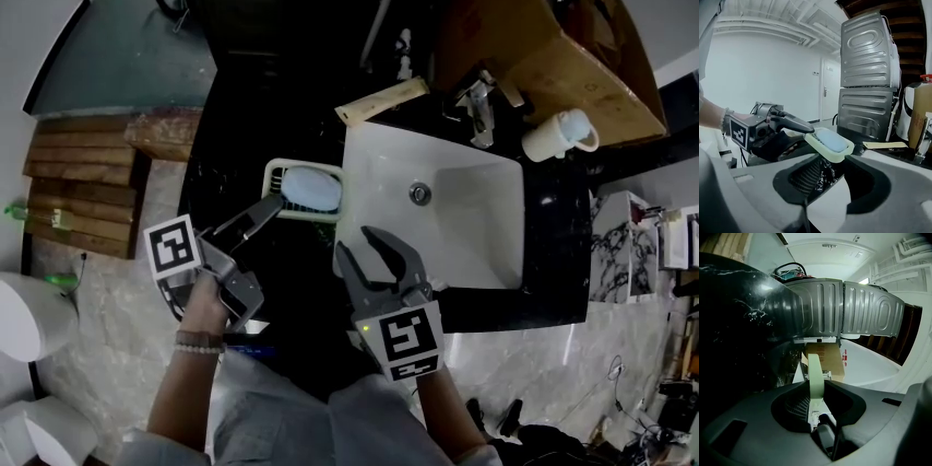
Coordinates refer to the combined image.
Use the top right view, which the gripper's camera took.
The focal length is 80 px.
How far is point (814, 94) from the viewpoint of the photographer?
8.160 feet

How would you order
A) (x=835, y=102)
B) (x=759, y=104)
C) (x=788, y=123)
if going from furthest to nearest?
(x=835, y=102) → (x=759, y=104) → (x=788, y=123)

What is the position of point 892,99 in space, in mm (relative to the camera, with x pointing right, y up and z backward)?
(548, 130, -399)

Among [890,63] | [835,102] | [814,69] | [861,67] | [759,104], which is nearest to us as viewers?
[759,104]

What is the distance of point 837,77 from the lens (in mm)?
2856

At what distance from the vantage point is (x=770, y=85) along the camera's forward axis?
1.735 m

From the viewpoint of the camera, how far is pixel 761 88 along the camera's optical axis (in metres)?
1.635

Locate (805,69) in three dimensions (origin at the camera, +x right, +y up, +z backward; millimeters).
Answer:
(-345, 1360, -2112)

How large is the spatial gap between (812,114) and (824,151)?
244.7 centimetres

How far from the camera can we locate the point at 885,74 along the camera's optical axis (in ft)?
1.310

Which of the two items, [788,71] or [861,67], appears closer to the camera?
[861,67]

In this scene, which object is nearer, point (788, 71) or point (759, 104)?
point (759, 104)

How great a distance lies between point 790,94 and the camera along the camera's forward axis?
80.87 inches

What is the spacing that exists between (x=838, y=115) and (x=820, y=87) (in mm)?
1940

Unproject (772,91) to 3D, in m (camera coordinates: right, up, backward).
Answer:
(-1.048, 0.584, -1.795)

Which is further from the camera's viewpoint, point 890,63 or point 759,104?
point 890,63

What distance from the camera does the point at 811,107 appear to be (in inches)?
98.74

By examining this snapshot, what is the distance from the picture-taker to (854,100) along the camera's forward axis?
0.666 metres

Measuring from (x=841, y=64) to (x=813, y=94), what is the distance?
5.856ft

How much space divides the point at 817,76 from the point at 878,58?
2.194 metres

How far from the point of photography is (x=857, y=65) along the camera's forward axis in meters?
0.578

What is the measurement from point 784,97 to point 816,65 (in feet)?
4.622

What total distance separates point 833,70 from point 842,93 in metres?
2.467
